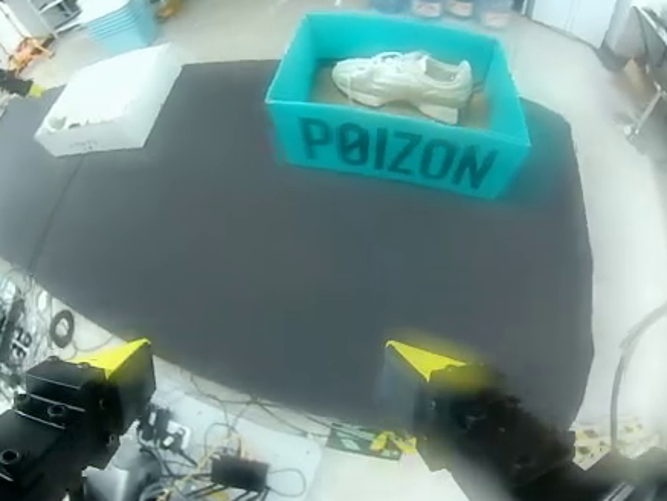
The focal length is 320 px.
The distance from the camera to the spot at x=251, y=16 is 204.6 cm.
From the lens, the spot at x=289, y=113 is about 45.0 cm away.
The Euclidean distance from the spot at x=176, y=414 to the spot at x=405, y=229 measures 104.8 cm.
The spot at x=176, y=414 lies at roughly 98.5 cm from the camera.
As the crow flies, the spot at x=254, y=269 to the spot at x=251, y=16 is 250.8 cm.
